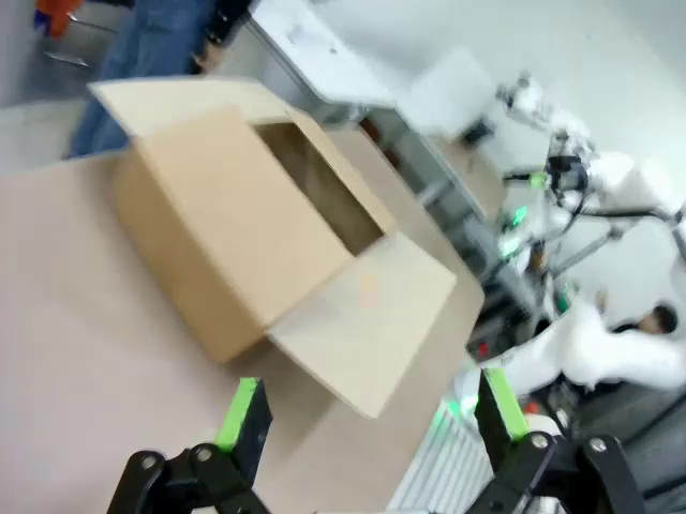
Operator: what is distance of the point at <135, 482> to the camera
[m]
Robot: 0.080 metres.
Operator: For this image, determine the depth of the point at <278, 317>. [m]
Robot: 0.351 metres.
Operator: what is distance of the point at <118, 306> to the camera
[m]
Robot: 0.349 metres.
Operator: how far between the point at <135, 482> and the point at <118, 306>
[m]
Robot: 0.317 metres.
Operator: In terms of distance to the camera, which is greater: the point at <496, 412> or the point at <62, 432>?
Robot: The point at <62, 432>.
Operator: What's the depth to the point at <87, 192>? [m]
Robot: 0.373 metres.
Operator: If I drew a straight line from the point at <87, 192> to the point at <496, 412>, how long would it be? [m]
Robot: 0.441 metres.
